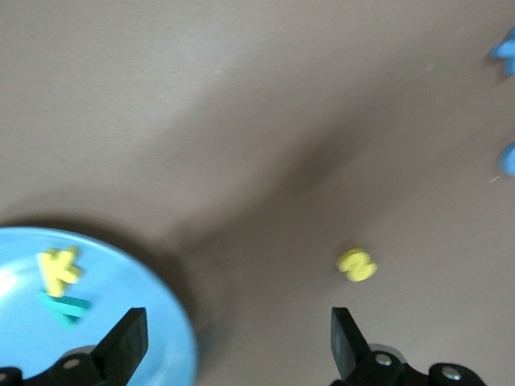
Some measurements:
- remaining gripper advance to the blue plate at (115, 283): 5 cm.
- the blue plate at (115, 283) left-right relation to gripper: Left.
